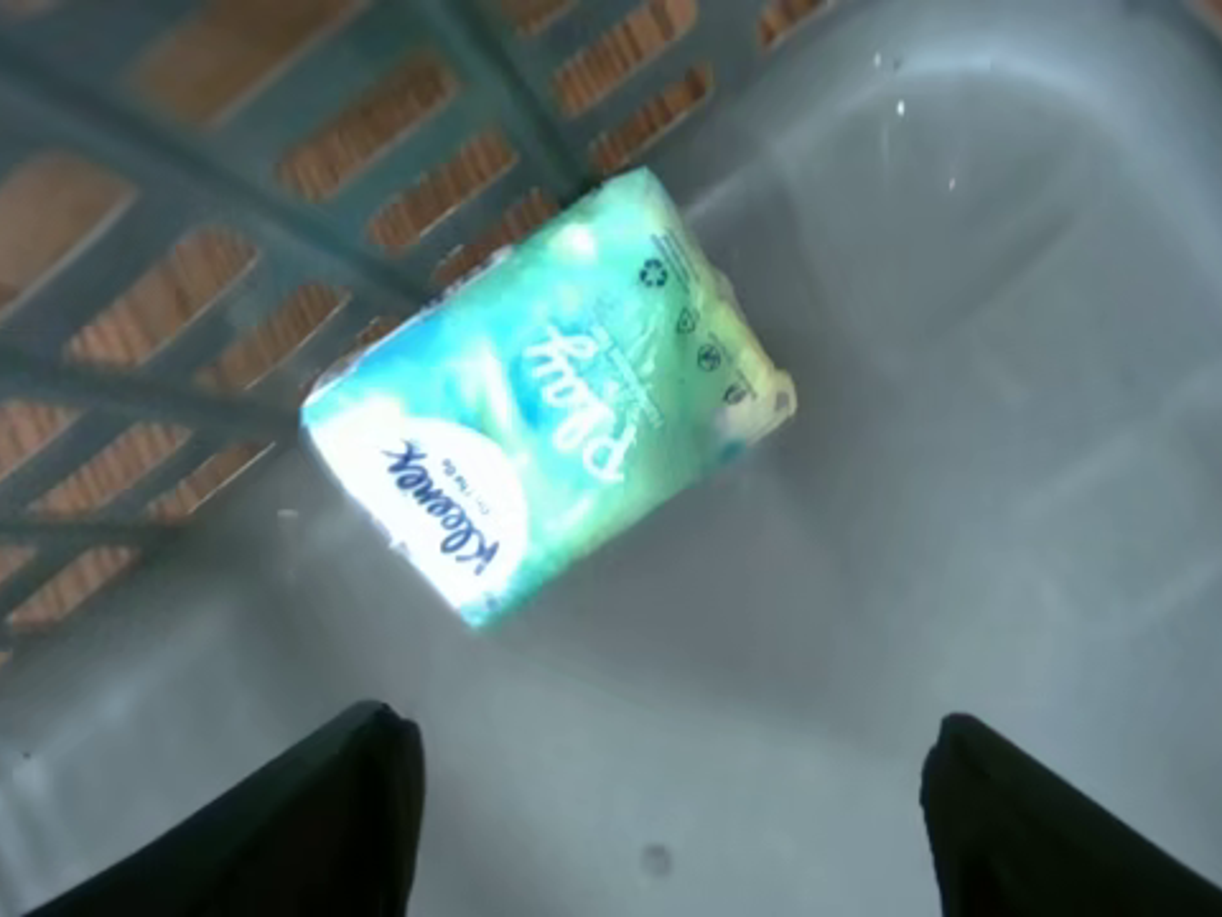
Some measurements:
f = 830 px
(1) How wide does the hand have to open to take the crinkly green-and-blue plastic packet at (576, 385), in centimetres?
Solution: 5.0 centimetres
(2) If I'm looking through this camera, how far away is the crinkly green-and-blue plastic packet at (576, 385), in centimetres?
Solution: 14.1 centimetres
